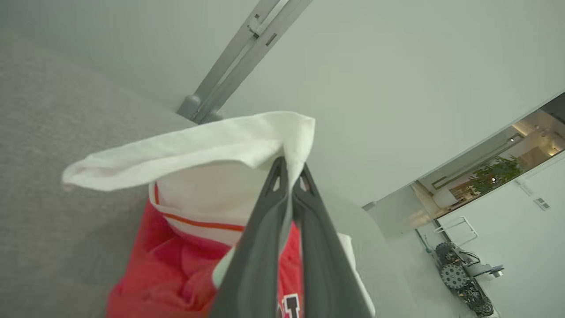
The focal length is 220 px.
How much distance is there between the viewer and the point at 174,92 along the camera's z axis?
566mm

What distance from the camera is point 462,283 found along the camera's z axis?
6.642 ft

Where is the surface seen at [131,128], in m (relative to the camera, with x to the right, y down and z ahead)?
(-0.166, -0.026, 0.233)

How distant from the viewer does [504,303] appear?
227.5cm

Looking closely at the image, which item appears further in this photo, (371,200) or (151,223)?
(371,200)

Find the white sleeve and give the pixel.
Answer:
[199,150]

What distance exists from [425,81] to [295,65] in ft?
1.383

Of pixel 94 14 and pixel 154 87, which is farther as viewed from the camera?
pixel 154 87

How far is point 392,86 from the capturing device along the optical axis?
0.651m

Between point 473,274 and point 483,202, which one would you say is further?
point 483,202

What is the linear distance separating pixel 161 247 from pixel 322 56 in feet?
1.766

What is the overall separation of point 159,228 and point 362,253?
15.19 inches

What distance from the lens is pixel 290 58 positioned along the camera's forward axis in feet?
1.785

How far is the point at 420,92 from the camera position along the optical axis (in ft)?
2.235

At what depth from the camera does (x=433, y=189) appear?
13.086 ft

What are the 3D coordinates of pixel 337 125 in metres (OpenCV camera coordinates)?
(0.184, -0.089, 0.724)

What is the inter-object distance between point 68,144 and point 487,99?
110.2 cm

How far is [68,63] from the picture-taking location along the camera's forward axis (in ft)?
0.767
